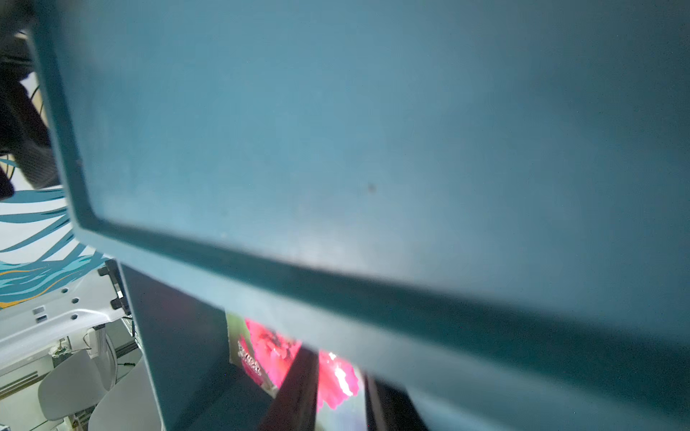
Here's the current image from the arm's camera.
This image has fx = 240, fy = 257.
<question>So which is further, the spot at pixel (281, 394) or the spot at pixel (55, 331)?</question>
<answer>The spot at pixel (55, 331).</answer>
<question>the depth at the spot at pixel (345, 410)?</question>
<answer>120 mm.</answer>
<question>Which is the closer of the two, the spot at pixel (132, 43) or the spot at pixel (103, 298)?</question>
<answer>The spot at pixel (132, 43).</answer>
<question>distance from camera to the spot at pixel (273, 407)?</question>
<answer>63 mm.</answer>
